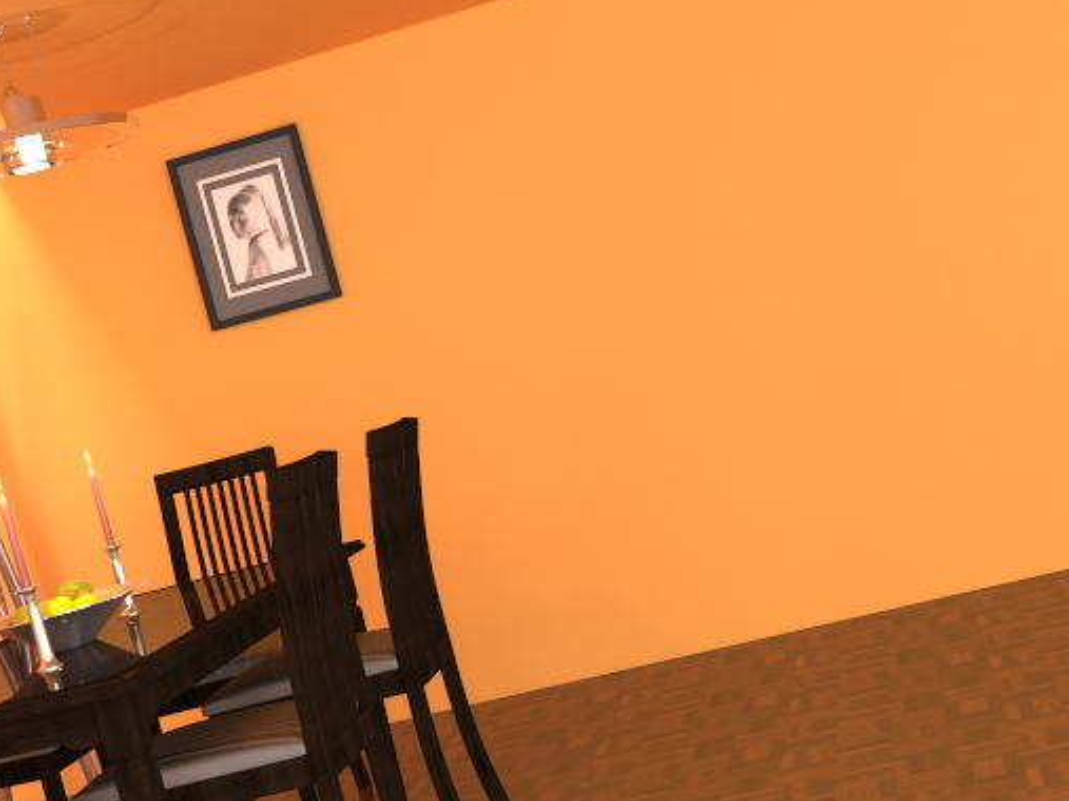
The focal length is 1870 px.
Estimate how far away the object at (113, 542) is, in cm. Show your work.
Opposite edges: (84, 452), (137, 630)
Real size: about 34.9 cm
Apparent size = sqrt((137 - 84)^2 + (630 - 452)^2) = 186 px
Depth = focal length * real size / apparent size = 1870 * 34.9 / 186 = 350.9 cm
